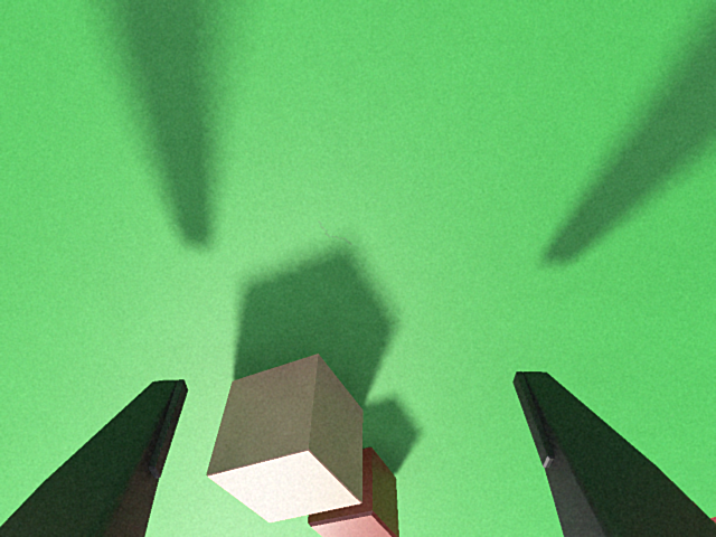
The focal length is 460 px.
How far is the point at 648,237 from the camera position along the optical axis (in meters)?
0.113

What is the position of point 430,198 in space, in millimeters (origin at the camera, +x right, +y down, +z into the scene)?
(17, -16, 107)

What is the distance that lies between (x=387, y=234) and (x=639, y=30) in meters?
0.064

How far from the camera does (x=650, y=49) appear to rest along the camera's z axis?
0.284 feet

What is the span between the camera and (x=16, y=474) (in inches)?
7.50

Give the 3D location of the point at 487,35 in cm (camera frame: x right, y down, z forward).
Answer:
(2.4, -4.4, 8.5)

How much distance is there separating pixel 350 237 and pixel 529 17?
0.059 metres

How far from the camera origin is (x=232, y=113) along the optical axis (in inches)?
3.75

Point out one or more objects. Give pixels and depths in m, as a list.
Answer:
- cube (370, 511): 0.154 m

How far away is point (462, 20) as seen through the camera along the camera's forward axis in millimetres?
84

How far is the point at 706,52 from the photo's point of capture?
8.7cm

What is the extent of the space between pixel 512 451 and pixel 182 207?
147 mm

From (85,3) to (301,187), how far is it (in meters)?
0.052

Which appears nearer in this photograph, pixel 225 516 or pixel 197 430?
pixel 197 430

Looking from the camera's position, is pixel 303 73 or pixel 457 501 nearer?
pixel 303 73

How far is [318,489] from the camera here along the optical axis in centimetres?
12.9

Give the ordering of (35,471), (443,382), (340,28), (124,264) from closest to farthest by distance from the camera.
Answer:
(340,28) → (124,264) → (443,382) → (35,471)

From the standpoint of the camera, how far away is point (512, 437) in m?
0.169
